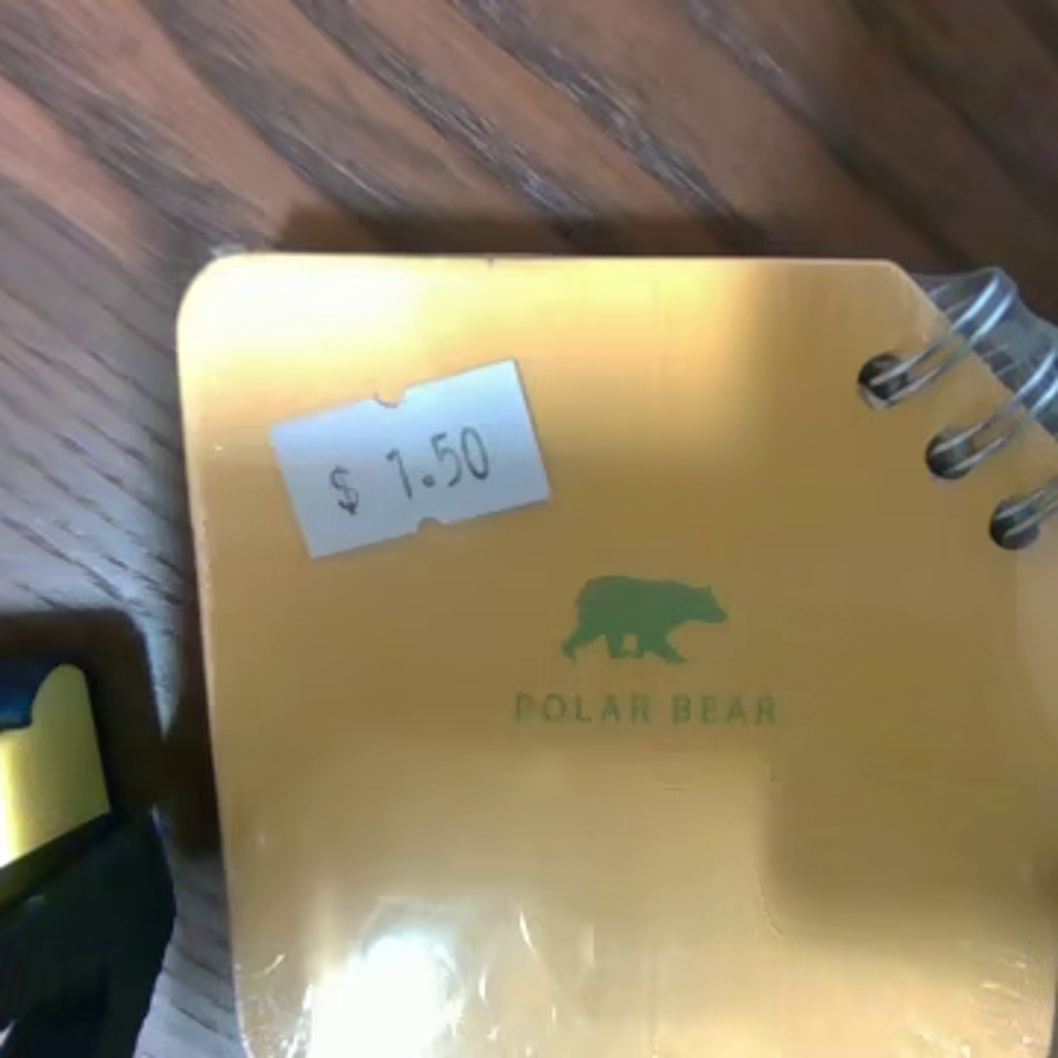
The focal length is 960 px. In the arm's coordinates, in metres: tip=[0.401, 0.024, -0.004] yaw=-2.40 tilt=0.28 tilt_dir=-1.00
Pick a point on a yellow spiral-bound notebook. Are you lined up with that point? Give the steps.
Yellow spiral-bound notebook: at (656, 677)
Going straight down, the gripper lands at: (591, 867)
Error right in the image: about 0.005 m
Error up in the image: about 0.022 m
Image right, in the arm's axes = (cos(yaw), sin(yaw)) = (cos(-2.40), sin(-2.40)) = (-0.737, -0.675)
Image up, in the arm's axes = (-sin(yaw), cos(yaw)) = (0.675, -0.737)
Move = error right * image right + error up * image up = 0.005 * (-0.737, -0.675) + 0.022 * (0.675, -0.737) = (0.011, -0.020) m
New position = tip + move = (0.401, 0.024) + (0.011, -0.020) = (0.412, 0.004) m
Length of the move = sqrt(0.011^2 + (-0.020)^2) = 0.023 m
Lined up (within 0.02 m)? 0.023 >= 0.02, so no
